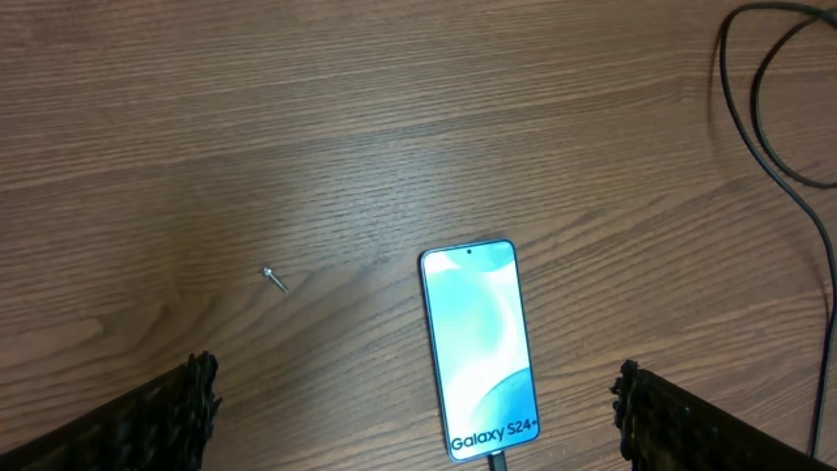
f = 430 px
[INFO] the small screw at x=266, y=272 axial distance ahead of gripper: 7.0 inches
[INFO] fingertip approach distance the phone at x=468, y=272: 7.9 inches
[INFO] TCP lateral offset to the phone at x=468, y=272: right by 1.4 inches
